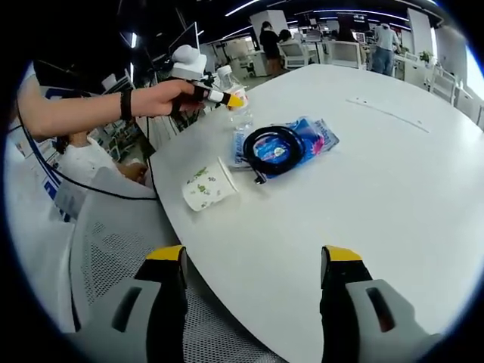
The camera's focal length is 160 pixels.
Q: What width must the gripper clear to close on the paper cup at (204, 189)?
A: 6 centimeters.
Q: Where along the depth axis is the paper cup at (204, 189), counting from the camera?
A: 24 centimeters.
